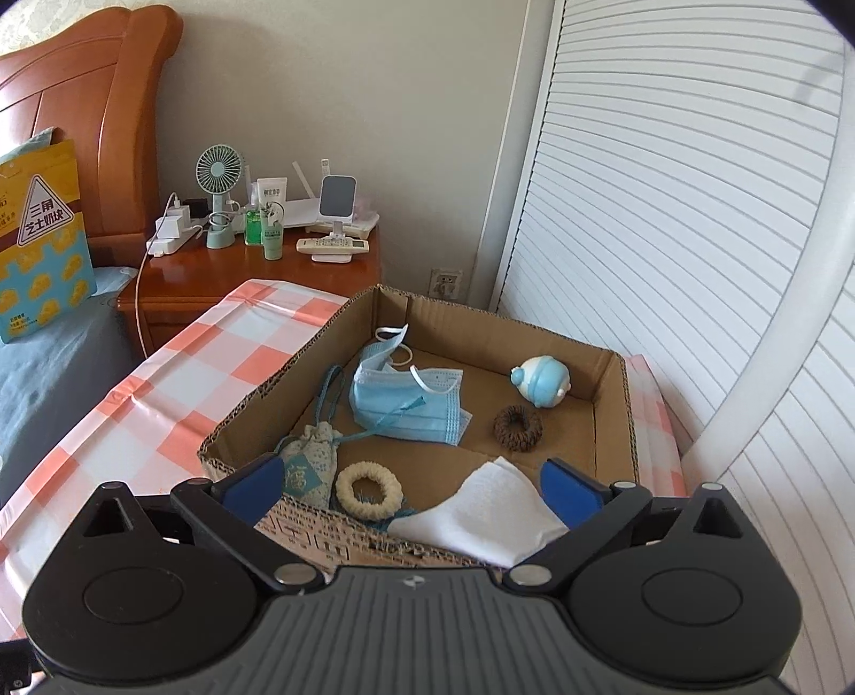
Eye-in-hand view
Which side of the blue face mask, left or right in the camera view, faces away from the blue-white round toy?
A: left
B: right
A

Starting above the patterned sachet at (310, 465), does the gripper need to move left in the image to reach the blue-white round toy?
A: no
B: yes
A

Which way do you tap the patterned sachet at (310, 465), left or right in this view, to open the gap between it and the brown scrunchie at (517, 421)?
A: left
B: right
A

